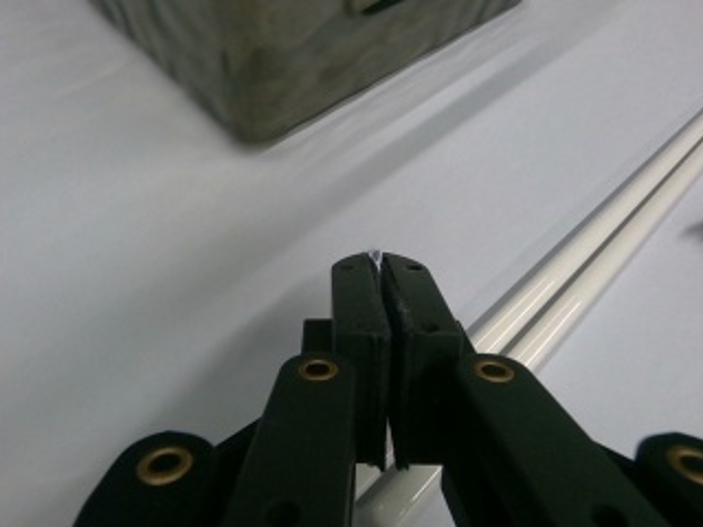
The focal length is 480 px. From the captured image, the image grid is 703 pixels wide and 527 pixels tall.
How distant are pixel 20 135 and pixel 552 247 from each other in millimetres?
170

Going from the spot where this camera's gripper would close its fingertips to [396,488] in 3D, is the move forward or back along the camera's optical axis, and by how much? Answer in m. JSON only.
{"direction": "back", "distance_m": 0.021}

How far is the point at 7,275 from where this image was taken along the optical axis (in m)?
0.125

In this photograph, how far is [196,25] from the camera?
0.424 feet

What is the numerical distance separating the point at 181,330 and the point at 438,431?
76mm

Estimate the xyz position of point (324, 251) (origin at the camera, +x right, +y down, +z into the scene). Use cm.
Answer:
(-0.8, -0.4, 13.9)

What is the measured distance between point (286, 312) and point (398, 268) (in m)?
0.046

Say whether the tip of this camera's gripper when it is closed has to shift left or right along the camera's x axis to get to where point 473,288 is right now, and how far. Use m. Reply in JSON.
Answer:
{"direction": "right", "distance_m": 0.030}

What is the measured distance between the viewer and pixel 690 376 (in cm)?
13.2

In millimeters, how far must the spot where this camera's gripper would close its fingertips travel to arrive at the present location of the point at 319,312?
22

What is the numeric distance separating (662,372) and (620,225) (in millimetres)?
48

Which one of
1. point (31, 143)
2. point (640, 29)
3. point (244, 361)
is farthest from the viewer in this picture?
point (640, 29)

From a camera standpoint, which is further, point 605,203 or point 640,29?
point 640,29

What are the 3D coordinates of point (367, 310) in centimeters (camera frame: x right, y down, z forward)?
(0.3, 0.8, 8.2)

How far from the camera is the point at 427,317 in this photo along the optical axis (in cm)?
7.8

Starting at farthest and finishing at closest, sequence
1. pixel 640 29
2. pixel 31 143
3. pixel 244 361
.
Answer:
pixel 640 29
pixel 31 143
pixel 244 361

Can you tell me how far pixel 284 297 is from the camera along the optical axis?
13.1 centimetres

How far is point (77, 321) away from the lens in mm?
121

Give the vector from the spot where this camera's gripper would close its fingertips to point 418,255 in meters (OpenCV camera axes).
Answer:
(0.014, -0.010, 0.028)

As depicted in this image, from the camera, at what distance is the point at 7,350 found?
116mm

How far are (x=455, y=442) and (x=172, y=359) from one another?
3.08 inches

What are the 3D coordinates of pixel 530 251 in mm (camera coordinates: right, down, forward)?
(54, -4, 147)

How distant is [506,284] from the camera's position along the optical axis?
0.140 meters

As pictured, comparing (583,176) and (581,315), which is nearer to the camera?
(581,315)

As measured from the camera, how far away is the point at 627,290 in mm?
144

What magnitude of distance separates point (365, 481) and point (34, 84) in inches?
6.48

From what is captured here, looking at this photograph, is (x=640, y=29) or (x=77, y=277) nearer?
(x=77, y=277)
